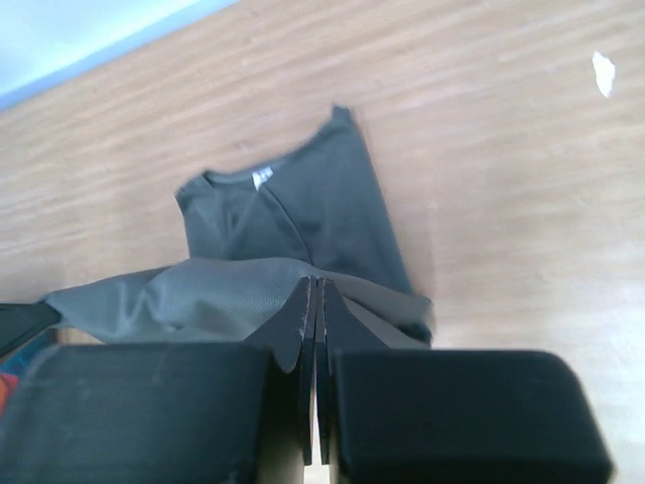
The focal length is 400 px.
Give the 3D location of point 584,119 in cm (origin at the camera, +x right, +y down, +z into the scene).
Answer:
(19.0, -8.9, 28.5)

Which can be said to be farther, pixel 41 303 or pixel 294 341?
pixel 41 303

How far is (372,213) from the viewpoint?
13.42 inches

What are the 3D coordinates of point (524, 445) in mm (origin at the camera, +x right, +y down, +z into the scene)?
(15, 16, 30)

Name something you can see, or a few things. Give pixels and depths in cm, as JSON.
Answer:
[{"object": "shirt", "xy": [293, 216], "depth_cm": 37.2}]

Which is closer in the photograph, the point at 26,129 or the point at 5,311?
the point at 5,311

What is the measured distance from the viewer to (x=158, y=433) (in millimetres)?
31

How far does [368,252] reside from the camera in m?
0.339

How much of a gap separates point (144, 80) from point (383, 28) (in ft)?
0.952

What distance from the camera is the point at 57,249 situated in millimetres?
501

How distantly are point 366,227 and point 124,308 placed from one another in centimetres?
19.5

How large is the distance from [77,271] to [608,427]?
550 mm

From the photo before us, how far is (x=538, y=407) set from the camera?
32mm

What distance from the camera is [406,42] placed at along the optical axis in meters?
0.343

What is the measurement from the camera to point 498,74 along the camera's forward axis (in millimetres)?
311

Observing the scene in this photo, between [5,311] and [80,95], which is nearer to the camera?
[5,311]

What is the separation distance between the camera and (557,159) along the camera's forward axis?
0.951ft

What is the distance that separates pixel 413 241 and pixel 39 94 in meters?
0.559
